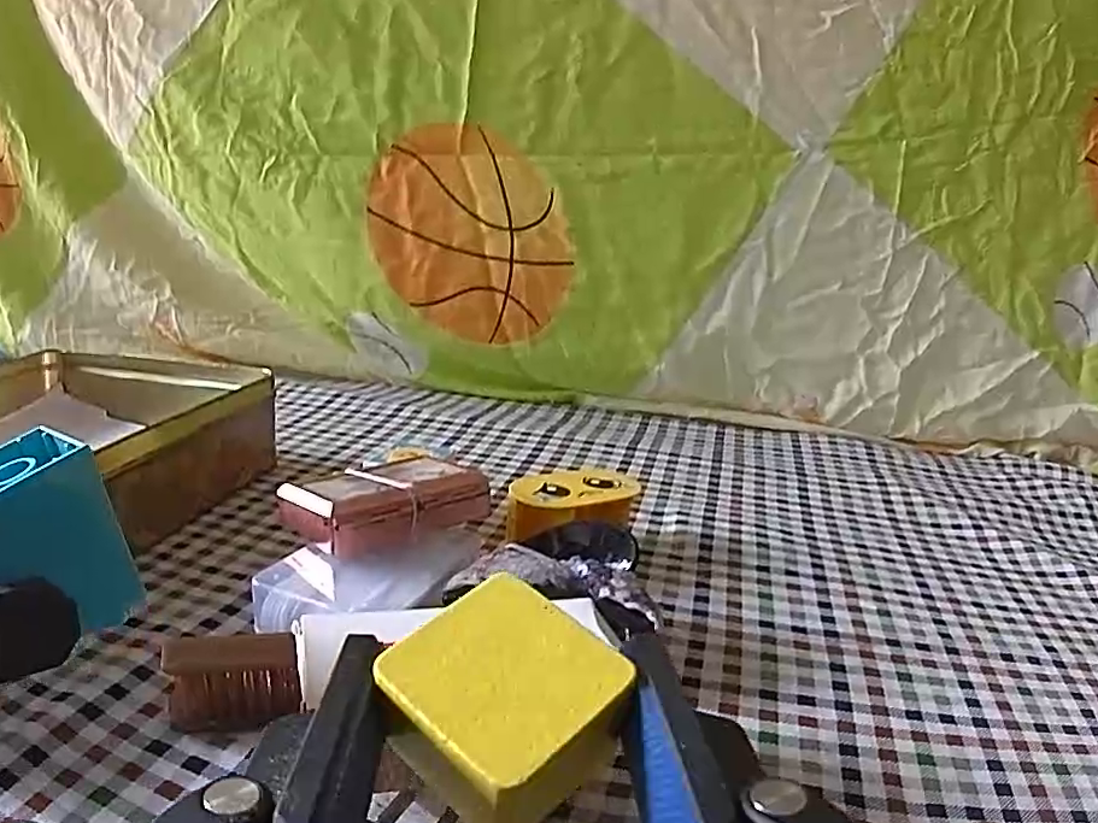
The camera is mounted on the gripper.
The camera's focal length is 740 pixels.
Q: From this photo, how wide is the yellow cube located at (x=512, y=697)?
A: 3.3 cm
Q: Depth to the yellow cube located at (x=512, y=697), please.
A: 10.0 cm
